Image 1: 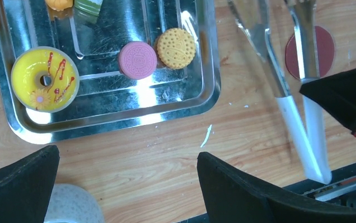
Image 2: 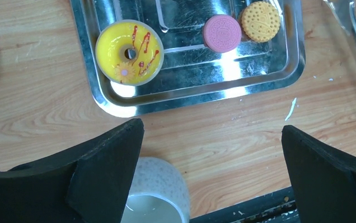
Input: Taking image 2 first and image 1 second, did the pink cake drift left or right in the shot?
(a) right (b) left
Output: (b)
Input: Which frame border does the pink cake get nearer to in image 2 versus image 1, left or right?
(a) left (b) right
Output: (b)
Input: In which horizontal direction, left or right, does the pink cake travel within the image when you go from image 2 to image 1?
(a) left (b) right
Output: (a)
